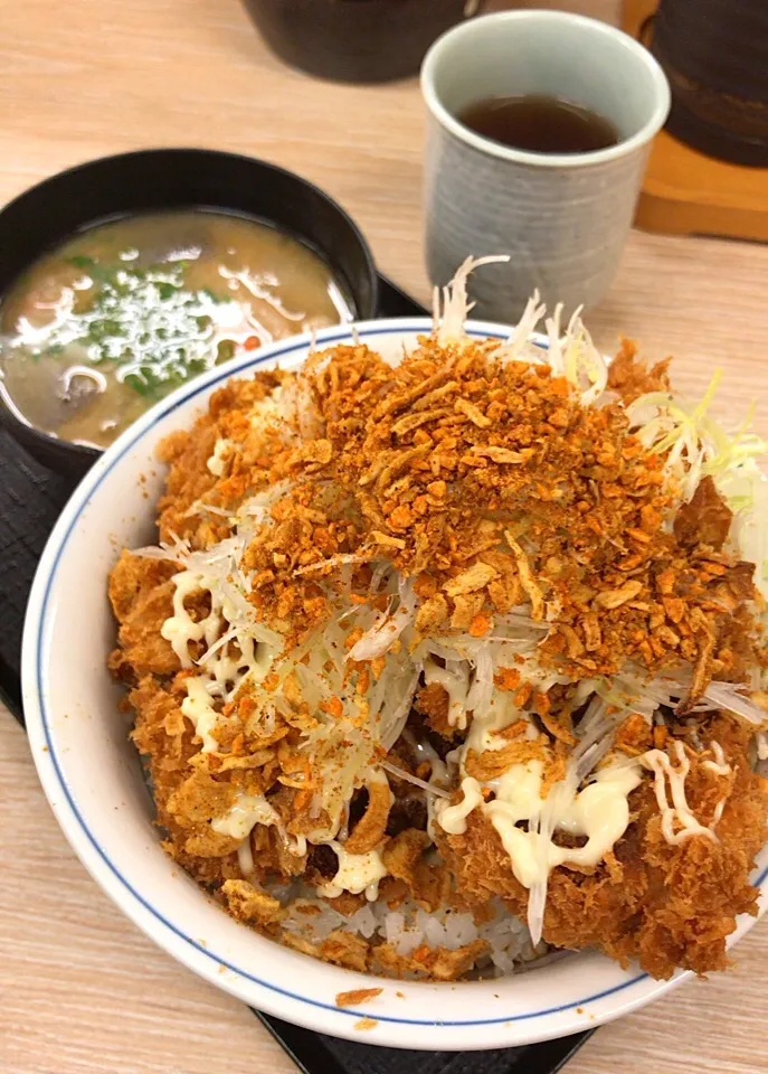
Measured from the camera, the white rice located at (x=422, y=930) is 11.8 inches away.
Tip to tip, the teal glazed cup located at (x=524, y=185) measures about 3.5 inches.
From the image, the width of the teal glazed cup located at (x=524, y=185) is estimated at 2.5 inches.
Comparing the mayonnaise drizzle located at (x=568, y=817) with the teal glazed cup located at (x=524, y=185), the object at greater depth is the teal glazed cup.
